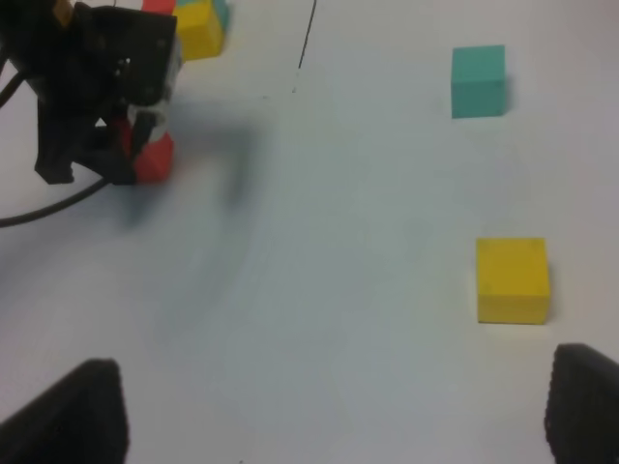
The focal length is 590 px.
When the teal cube seen at (478, 82) and the yellow cube seen at (513, 280) are compared by distance to the fingertips, the closer is the yellow cube.
To bring the tool in line with the red cube seen at (154, 156), nudge it left.
The approach depth from the fingertips to the red cube seen at (154, 156) is about 14 inches.
